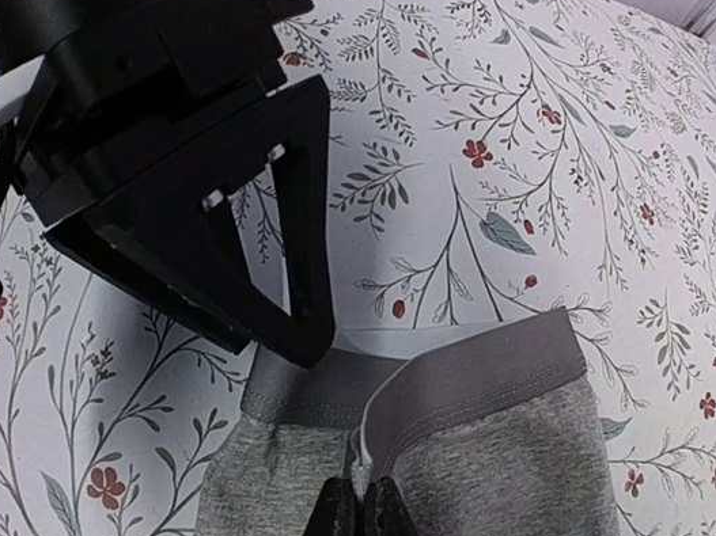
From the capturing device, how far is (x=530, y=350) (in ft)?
0.66

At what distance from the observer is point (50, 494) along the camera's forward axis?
0.14 m

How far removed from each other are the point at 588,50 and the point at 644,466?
0.31 metres

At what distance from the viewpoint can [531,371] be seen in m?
0.20

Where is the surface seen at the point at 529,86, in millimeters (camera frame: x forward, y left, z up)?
(278, -115, 121)

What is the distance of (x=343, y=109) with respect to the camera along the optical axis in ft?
0.77

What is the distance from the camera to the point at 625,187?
26.2 centimetres

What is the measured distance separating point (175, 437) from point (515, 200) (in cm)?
19.9

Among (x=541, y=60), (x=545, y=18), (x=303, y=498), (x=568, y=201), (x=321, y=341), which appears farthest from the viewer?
(x=545, y=18)

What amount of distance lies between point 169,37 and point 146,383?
13.6cm

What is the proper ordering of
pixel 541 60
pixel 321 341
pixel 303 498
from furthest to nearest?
pixel 541 60 > pixel 303 498 > pixel 321 341

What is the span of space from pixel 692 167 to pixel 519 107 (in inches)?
6.54

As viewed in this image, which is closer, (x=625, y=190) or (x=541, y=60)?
(x=625, y=190)

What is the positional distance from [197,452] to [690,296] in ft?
0.95

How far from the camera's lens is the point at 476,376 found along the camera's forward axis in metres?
0.19

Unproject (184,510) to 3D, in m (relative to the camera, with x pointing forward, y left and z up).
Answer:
(0.149, 0.065, -0.092)

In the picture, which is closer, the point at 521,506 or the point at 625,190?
the point at 521,506

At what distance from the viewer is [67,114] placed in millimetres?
74

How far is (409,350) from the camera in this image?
0.630ft

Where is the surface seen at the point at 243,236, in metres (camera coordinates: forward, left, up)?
(0.197, 0.050, 0.013)

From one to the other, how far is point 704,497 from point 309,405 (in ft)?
0.76

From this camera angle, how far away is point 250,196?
0.672 ft
